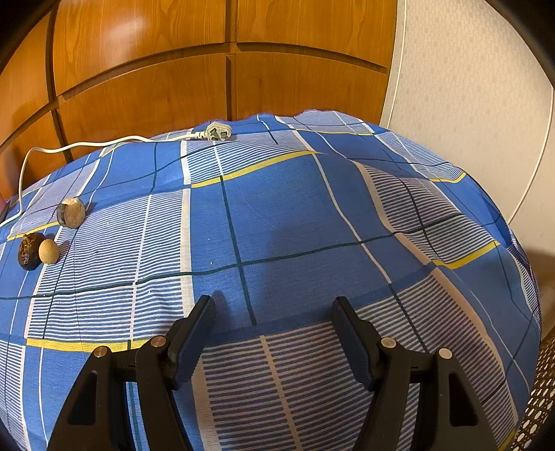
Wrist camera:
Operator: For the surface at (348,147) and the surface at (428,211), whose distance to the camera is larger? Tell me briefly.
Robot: The surface at (348,147) sits farther back.
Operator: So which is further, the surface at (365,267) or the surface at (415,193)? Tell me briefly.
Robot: My answer is the surface at (415,193).
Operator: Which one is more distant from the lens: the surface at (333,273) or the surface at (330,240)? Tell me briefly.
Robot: I think the surface at (330,240).
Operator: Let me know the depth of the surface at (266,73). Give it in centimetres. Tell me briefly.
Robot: Somewhere near 31.7 cm.
